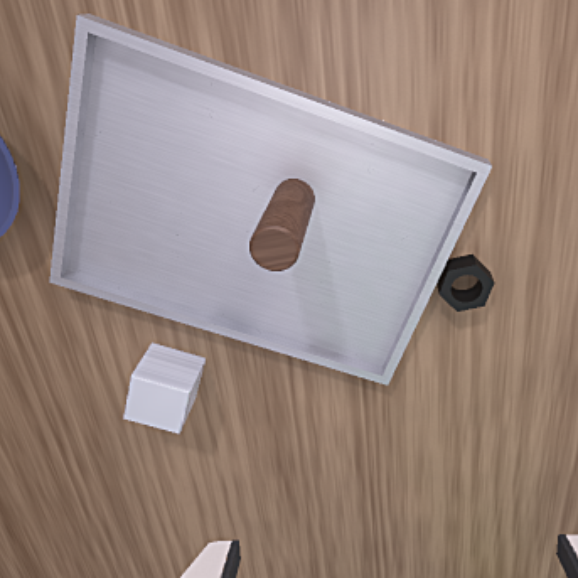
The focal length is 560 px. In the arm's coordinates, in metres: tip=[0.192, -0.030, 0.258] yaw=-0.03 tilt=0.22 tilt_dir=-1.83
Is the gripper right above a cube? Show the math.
Cube: pixel (164, 388)
Where the gripper would land: (389, 245)
Offset right in the picture ≈ -0.124 m
Offset up in the picture ≈ -0.074 m
Picture right, in the arm's axes = (cos(yaw), sin(yaw)) = (cos(-0.03), sin(-0.03)) = (1.000, -0.030)
Picture up, in the arm's axes = (-sin(yaw), cos(yaw)) = (0.030, 1.000)
Move = offset right × picture right + offset up × picture up = -0.124 × (1.000, -0.030) + (-0.074) × (0.030, 1.000) = (-0.126, -0.070) m
Target = tip + move = (0.192, -0.030) + (-0.126, -0.070) = (0.066, -0.100) m
Distance to move = √((-0.126)² + (-0.070)²) = 0.144 m
Lined up (within 0.02 m)? 0.144 ≥ 0.02, so no
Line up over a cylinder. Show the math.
Cylinder: pixel (283, 226)
Where the gripper would land: (389, 245)
Offset right in the picture ≈ -0.044 m
Offset up in the picture ≈ 0.036 m
Picture right, in the arm's axes = (cos(yaw), sin(yaw)) = (cos(-0.03), sin(-0.03)) = (1.000, -0.030)
Picture up, in the arm's axes = (-sin(yaw), cos(yaw)) = (0.030, 1.000)
Move = offset right × picture right + offset up × picture up = -0.044 × (1.000, -0.030) + 0.036 × (0.030, 1.000) = (-0.043, 0.037) m
Target = tip + move = (0.192, -0.030) + (-0.043, 0.037) = (0.149, 0.007) m
Distance to move = √((-0.043)² + 0.037²) = 0.057 m
Already lined up (within 0.02 m)? 0.057 ≥ 0.02, so no
